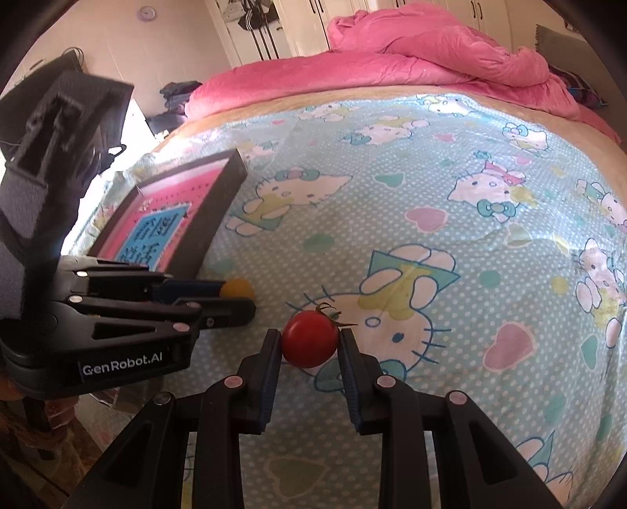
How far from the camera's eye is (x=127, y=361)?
0.193 feet

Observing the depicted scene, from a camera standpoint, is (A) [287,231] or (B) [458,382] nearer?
(B) [458,382]

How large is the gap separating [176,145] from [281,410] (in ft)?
2.107

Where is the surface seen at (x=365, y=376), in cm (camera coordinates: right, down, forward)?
(2.0, 3.7, 8.1)

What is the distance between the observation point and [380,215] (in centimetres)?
19.1

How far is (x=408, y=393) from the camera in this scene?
2.67 inches

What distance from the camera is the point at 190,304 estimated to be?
0.111 m

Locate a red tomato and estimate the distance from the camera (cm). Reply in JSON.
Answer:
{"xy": [309, 338], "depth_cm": 10.9}

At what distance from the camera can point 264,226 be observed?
0.699ft

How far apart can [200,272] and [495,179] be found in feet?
1.007

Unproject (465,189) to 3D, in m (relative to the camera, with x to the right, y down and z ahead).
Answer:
(0.147, -0.081, 0.185)

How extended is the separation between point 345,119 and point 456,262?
12.36 inches

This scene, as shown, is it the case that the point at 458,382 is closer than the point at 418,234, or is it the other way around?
the point at 458,382

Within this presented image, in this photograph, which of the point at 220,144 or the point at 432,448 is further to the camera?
the point at 220,144

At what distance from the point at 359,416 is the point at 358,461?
0.058 m

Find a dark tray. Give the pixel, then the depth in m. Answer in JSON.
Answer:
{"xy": [220, 204], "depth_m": 0.232}

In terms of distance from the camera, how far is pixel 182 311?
0.100 m

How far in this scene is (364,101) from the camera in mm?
370

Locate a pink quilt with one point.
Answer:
[392,66]

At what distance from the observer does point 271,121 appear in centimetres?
40.2
